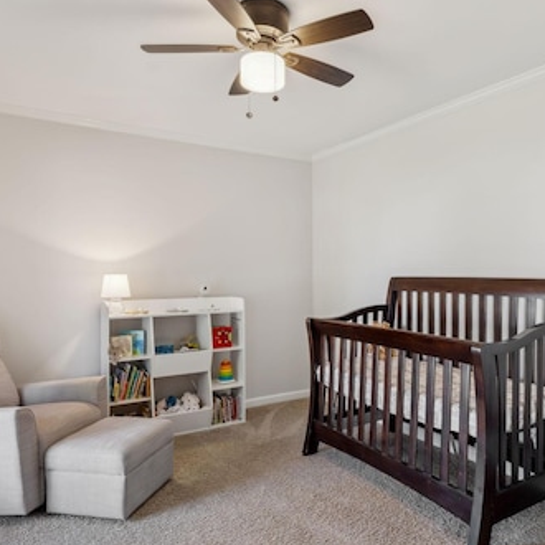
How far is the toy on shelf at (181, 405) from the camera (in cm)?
372.3
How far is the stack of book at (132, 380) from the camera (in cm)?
349.4
